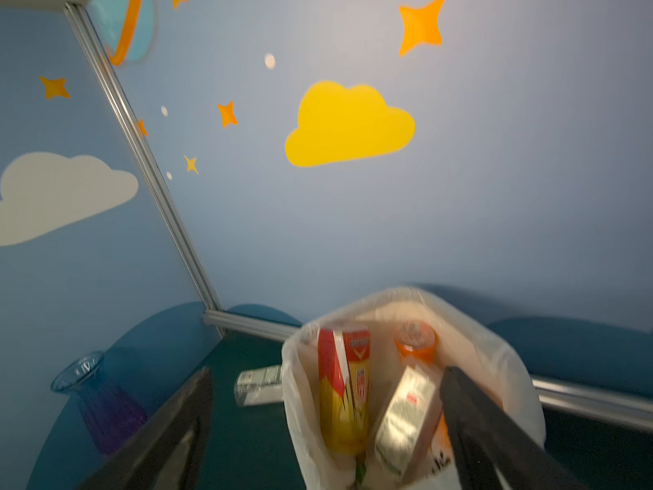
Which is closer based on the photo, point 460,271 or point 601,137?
point 601,137

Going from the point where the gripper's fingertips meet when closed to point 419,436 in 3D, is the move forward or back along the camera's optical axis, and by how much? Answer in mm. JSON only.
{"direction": "forward", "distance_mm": 231}

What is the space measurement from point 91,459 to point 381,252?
82.2 centimetres

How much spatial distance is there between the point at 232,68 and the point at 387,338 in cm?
54.6

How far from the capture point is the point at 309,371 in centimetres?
40.5

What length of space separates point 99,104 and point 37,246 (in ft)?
1.192

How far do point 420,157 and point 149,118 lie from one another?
2.258 ft

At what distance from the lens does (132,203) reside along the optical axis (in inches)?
29.84

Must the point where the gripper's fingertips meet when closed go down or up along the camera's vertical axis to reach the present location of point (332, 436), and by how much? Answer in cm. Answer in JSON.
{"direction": "down", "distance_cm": 18.6}

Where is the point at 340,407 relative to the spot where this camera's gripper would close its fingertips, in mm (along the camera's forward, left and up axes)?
(268, -21, -149)

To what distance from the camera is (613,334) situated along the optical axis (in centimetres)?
43.5

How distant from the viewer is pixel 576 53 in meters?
0.306

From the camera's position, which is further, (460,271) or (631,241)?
(460,271)

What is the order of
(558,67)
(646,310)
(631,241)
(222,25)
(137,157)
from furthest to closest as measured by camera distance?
(137,157) → (222,25) → (646,310) → (631,241) → (558,67)

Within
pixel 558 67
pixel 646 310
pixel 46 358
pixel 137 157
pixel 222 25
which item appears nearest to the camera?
pixel 558 67

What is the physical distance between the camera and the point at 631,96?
30.4 centimetres

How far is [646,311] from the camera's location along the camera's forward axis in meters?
0.401

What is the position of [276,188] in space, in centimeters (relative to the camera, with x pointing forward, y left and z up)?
(59.9, 11.0, 11.8)

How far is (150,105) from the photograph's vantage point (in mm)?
667

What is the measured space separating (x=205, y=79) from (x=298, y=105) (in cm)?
23.4

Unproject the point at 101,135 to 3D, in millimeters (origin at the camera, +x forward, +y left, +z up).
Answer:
(696, 594, 272)

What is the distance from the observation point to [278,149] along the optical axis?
54.8 centimetres

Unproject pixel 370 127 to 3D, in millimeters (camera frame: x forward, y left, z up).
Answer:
(447, -73, 184)

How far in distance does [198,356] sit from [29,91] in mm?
769

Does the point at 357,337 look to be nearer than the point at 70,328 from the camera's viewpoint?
Yes

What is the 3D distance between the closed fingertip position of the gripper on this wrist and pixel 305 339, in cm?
33.8

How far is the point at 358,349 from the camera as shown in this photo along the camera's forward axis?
38.1cm
